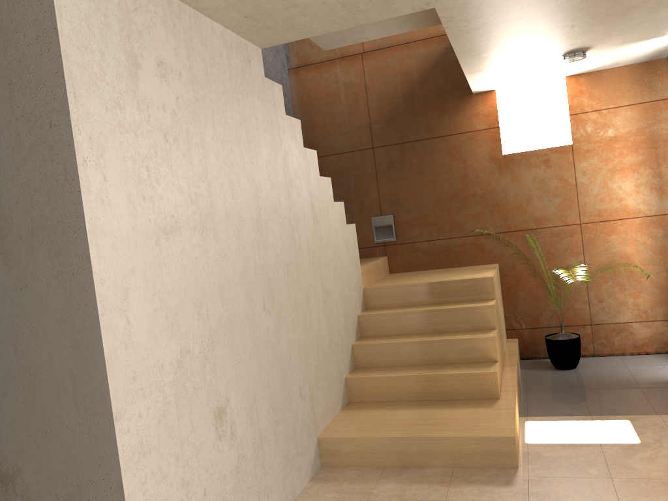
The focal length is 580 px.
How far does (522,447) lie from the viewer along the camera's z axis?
3.42 meters

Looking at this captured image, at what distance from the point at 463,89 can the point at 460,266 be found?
167 centimetres

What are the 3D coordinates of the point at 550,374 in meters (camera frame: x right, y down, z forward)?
(1.83, 1.04, 4.89)

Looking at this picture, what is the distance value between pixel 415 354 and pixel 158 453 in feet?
8.07

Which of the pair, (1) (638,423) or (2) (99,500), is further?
(1) (638,423)

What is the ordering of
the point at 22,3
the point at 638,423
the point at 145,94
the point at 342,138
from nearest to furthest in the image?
1. the point at 22,3
2. the point at 145,94
3. the point at 638,423
4. the point at 342,138

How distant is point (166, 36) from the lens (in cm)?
240

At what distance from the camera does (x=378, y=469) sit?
3.37m

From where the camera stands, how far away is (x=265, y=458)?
2836 millimetres

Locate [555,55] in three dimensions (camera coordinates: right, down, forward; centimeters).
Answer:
(166, -146, 434)

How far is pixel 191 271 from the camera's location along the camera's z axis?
239 cm

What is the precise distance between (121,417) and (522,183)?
4342 millimetres

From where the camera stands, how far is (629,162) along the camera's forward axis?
5.02 meters

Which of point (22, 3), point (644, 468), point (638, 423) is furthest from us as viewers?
point (638, 423)

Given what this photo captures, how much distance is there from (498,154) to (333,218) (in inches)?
78.5

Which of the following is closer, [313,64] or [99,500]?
[99,500]

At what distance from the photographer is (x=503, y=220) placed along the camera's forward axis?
5384mm

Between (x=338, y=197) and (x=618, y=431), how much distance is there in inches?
131

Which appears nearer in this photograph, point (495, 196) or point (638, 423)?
point (638, 423)

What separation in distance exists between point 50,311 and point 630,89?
491cm

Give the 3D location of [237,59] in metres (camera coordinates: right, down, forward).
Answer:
(-0.50, -1.00, 3.01)

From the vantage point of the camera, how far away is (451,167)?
5.49 metres

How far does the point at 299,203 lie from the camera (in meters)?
3.63
